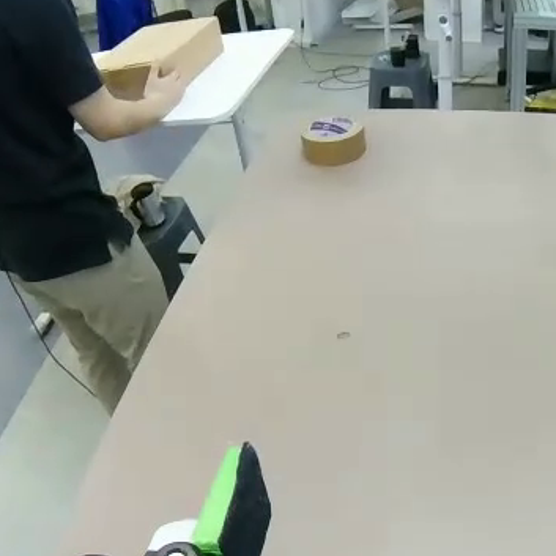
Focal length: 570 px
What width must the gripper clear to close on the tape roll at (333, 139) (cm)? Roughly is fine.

10

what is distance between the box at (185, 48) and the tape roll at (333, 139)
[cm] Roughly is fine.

66

